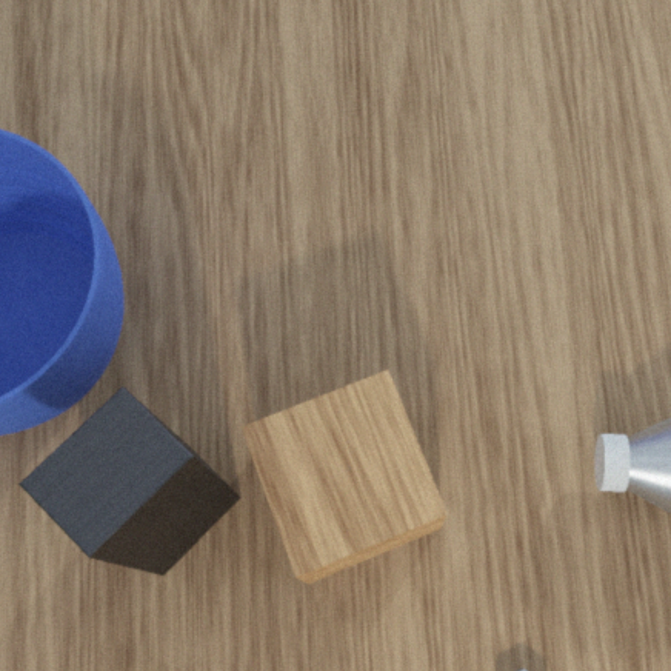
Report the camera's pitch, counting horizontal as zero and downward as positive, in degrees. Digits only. 74
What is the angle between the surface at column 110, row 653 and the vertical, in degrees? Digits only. 90
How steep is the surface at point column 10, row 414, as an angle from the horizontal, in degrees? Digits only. 88
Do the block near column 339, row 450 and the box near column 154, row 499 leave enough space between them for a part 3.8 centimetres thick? no
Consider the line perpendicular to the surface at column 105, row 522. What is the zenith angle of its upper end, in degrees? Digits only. 0
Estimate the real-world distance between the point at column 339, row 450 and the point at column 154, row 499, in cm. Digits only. 10.2
